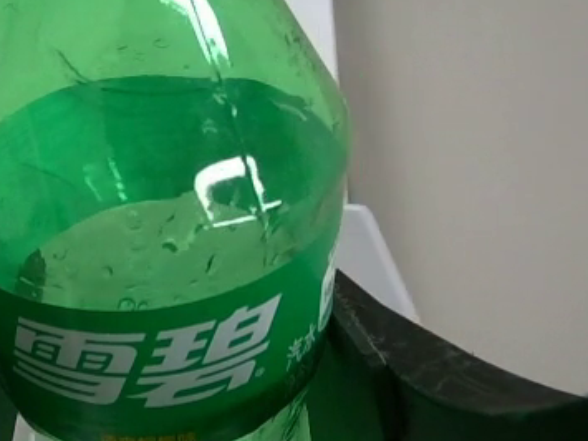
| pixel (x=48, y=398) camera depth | 9 centimetres. |
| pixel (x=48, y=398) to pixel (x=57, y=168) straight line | 4 centimetres. |
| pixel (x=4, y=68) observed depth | 7 centimetres. |
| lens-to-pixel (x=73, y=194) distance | 7 centimetres. |
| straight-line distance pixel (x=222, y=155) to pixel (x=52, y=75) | 2 centimetres. |
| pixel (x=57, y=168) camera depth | 7 centimetres. |
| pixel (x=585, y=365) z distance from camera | 76 centimetres. |
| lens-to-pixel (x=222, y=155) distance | 7 centimetres. |
